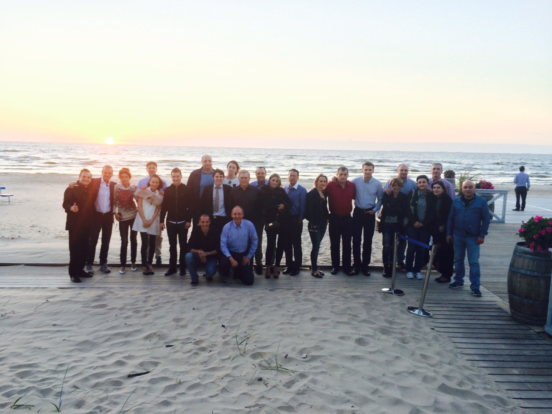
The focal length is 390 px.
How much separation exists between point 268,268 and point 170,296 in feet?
5.50

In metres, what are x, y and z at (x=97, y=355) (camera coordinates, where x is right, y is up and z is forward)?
(-1.80, -1.49, 3.93)

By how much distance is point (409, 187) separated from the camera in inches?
260

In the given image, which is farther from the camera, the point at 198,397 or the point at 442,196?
the point at 442,196

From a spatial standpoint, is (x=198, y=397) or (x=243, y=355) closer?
(x=198, y=397)

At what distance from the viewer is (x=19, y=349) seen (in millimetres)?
3978

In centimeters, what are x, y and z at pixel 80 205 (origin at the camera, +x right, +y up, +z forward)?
(-303, 3, 606)

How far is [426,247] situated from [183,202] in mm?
3733

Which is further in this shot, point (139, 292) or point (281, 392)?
point (139, 292)

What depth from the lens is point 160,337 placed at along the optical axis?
14.1 ft

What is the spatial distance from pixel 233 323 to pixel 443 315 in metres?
2.70

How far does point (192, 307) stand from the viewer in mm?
5141

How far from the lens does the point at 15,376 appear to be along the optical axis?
3.50m

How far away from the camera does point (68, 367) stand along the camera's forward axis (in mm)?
3688

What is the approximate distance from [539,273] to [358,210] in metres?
2.66

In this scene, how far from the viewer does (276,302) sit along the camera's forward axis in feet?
17.6

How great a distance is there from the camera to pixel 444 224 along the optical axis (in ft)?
20.5

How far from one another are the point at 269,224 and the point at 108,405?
3655mm

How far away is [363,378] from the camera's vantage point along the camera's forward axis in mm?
3568

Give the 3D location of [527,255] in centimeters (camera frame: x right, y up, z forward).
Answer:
(302, -59, 471)

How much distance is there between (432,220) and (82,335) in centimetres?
511

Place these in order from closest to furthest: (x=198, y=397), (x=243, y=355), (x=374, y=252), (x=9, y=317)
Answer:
(x=198, y=397), (x=243, y=355), (x=9, y=317), (x=374, y=252)

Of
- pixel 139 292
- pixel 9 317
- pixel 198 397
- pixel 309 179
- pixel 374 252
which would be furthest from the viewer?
pixel 309 179
